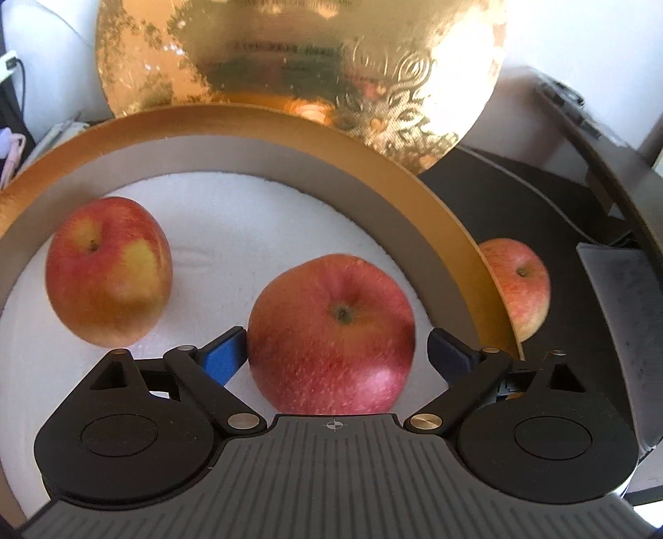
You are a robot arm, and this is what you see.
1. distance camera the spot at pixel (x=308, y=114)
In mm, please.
approx. 237 millimeters
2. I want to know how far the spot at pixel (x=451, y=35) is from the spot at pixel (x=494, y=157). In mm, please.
approx. 245 millimeters
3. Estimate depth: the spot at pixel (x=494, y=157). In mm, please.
approx. 393 millimeters
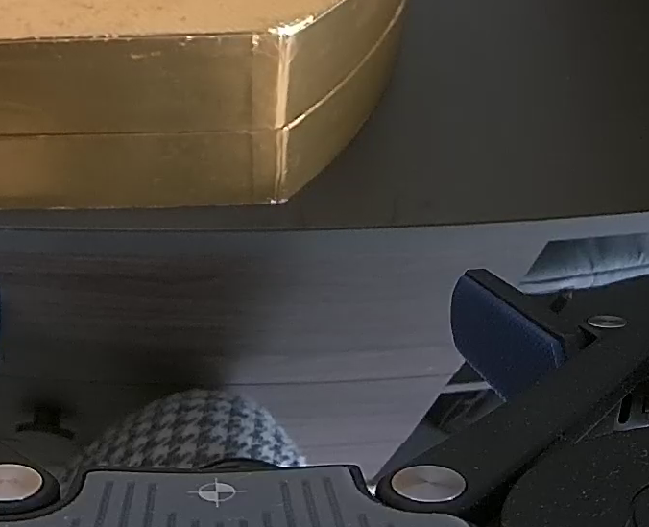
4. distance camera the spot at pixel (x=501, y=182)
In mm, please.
approx. 294 millimeters
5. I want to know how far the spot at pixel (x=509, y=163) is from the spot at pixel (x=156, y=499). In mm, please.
approx. 265 millimeters
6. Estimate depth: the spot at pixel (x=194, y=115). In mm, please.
approx. 224 millimeters
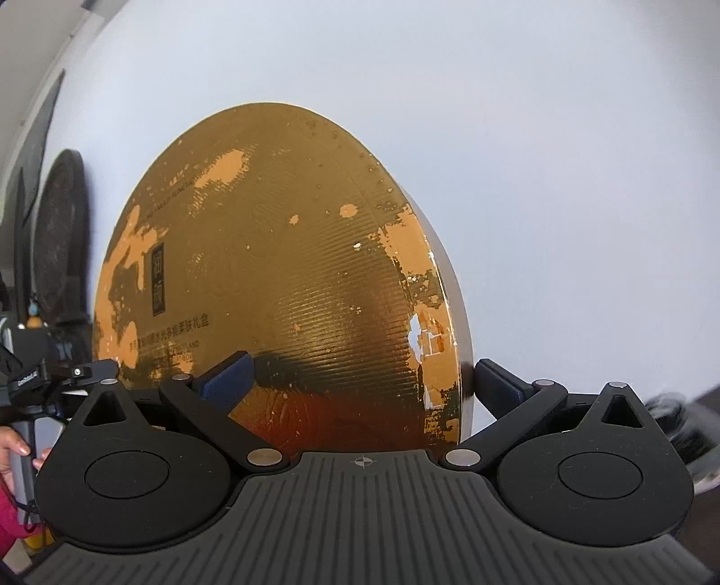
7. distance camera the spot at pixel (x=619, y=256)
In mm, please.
approx. 254 millimeters
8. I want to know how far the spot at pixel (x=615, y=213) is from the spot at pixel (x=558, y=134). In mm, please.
approx. 97 millimeters
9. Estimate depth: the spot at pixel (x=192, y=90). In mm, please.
approx. 400 millimeters
